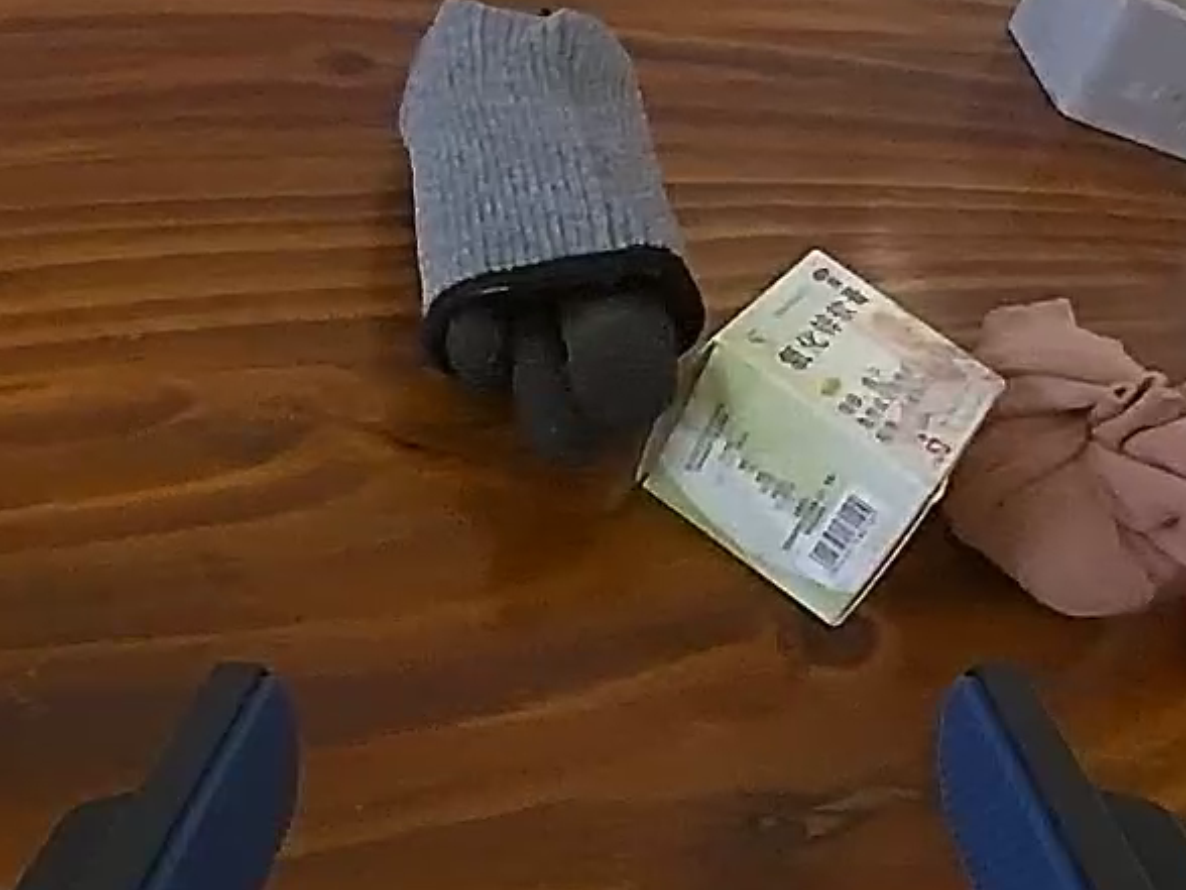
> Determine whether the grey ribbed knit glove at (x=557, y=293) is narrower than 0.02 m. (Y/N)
N.
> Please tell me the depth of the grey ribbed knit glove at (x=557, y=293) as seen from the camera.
0.238 m.
